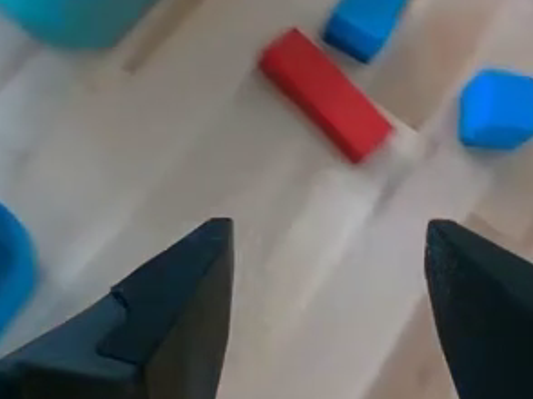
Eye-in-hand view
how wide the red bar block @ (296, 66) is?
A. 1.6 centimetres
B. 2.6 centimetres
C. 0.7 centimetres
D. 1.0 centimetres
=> B
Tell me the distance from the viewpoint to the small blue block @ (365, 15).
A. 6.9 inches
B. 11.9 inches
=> B
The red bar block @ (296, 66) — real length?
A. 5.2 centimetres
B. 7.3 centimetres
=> B
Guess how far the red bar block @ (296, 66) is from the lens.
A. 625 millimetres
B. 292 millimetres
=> B
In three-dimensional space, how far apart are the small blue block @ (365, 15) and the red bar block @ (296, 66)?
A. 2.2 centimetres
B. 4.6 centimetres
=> B
